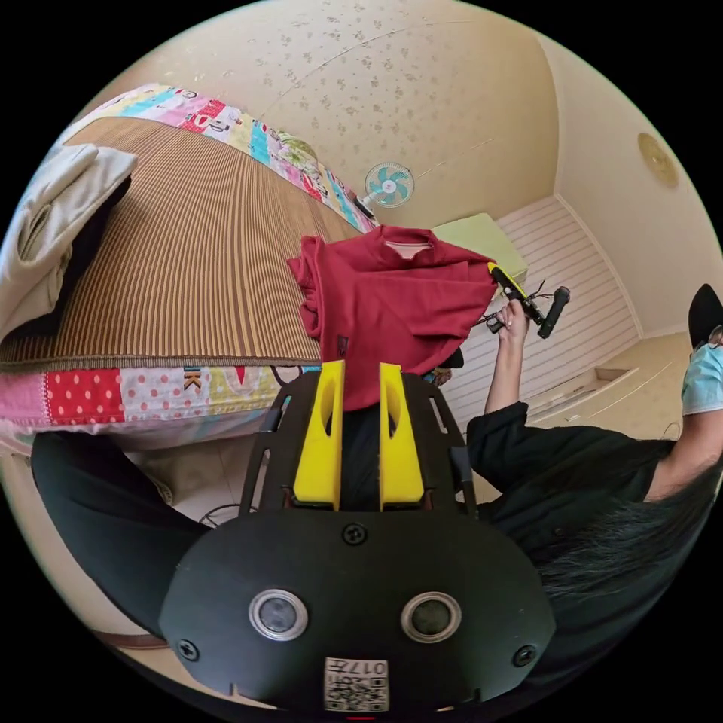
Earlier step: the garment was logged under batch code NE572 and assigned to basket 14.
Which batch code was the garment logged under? Batch code NE572
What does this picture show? A fisheye view of a bedroom shows a gripper with yellow jaws in front of a red garment beside a bed, with a person in dark clothes holding another device at the right.
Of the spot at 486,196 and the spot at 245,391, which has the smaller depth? The spot at 245,391.
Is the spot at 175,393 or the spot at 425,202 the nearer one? The spot at 175,393.
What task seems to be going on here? Handling or folding clothes
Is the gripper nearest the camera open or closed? The gripper is open, with a gap between its jaws.
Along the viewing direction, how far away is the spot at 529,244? 198 centimetres.
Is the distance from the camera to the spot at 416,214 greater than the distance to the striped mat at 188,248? Yes.
